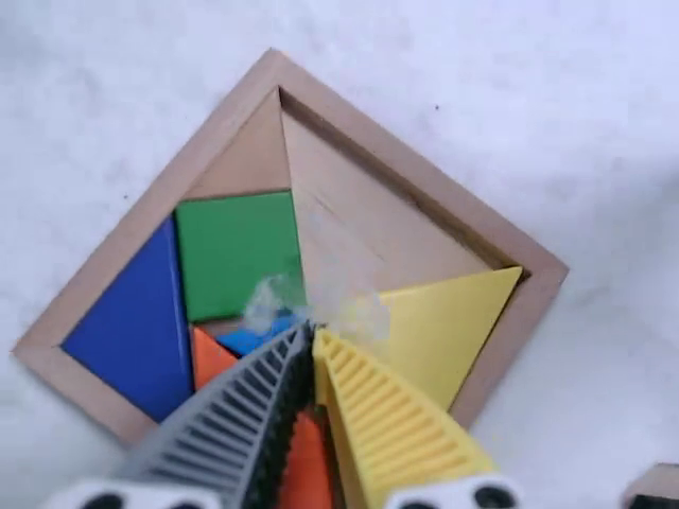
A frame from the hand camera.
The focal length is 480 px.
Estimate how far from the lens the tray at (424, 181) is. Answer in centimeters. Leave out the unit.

14.5

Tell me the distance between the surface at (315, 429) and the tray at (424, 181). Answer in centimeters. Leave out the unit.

7.8

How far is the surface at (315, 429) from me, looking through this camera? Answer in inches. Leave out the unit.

5.1

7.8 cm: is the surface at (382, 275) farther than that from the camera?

yes

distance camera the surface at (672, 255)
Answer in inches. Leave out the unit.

6.0

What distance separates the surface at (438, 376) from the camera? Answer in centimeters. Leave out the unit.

13.9

